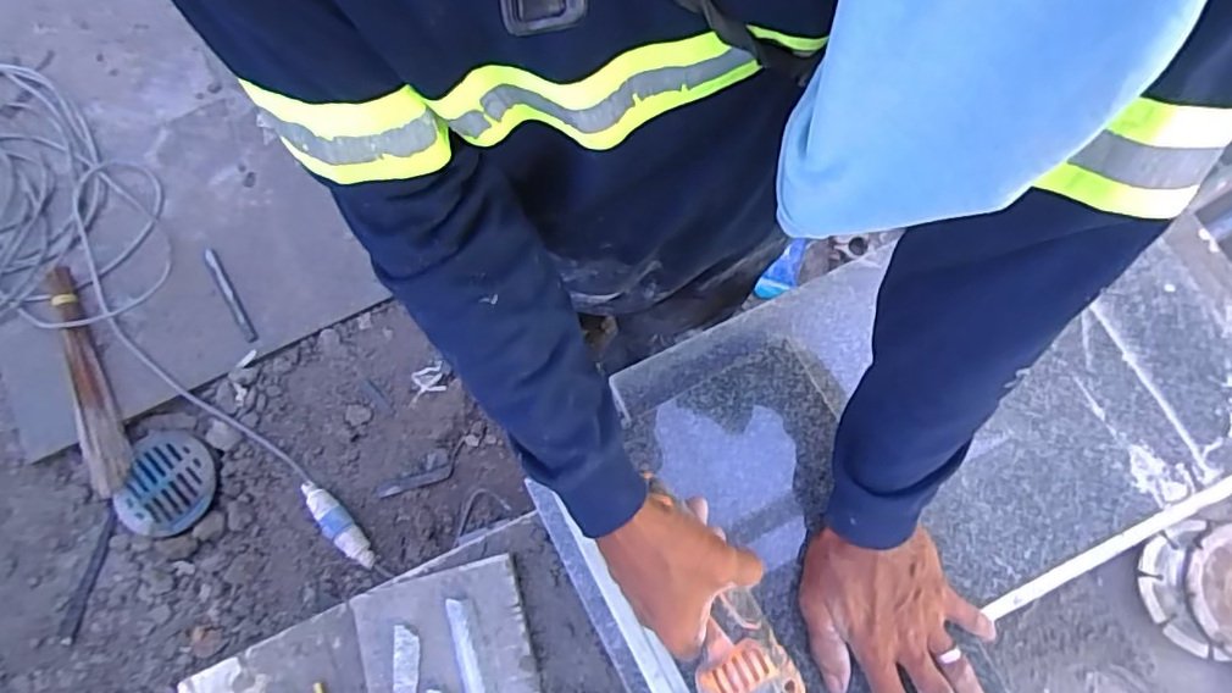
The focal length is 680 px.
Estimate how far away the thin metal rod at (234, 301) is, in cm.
139.3
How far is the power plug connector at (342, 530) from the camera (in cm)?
128.2
